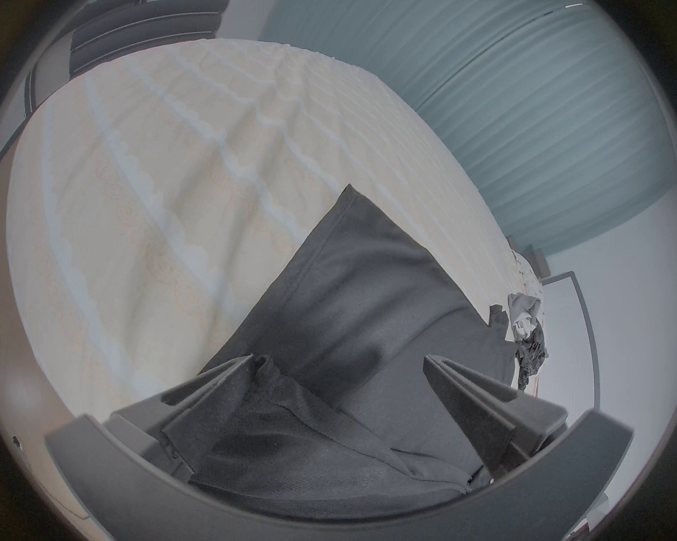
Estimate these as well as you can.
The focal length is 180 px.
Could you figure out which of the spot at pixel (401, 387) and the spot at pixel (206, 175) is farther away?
spot at pixel (401, 387)
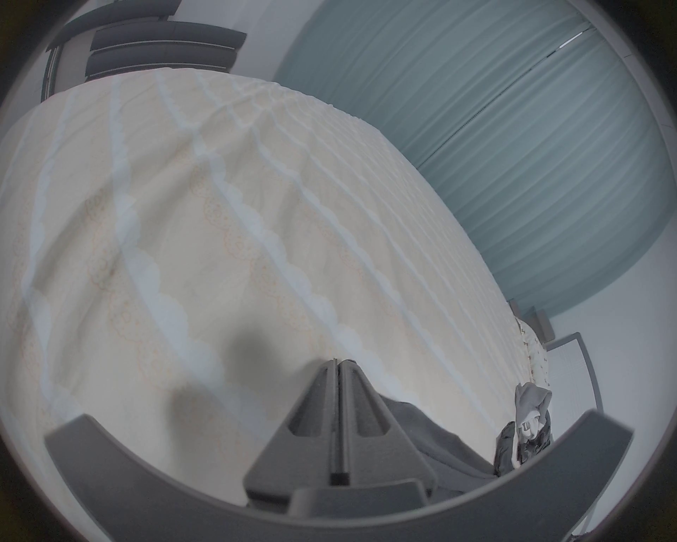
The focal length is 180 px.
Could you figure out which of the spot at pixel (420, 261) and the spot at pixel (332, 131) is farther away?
spot at pixel (332, 131)
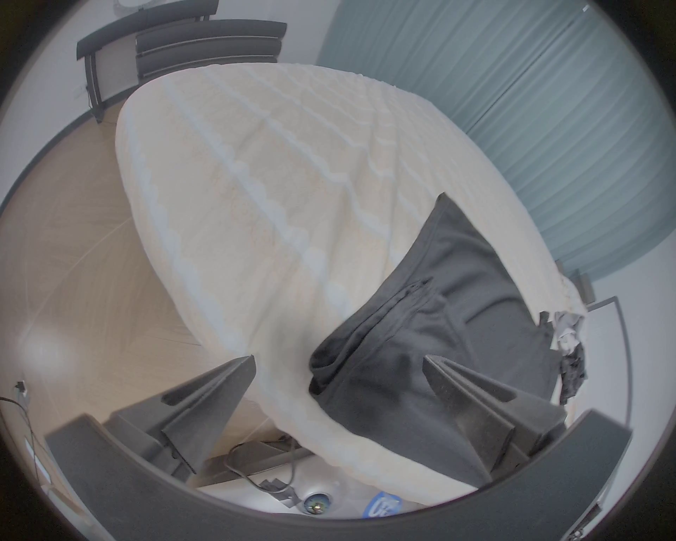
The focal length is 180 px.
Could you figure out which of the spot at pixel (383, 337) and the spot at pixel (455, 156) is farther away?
spot at pixel (455, 156)
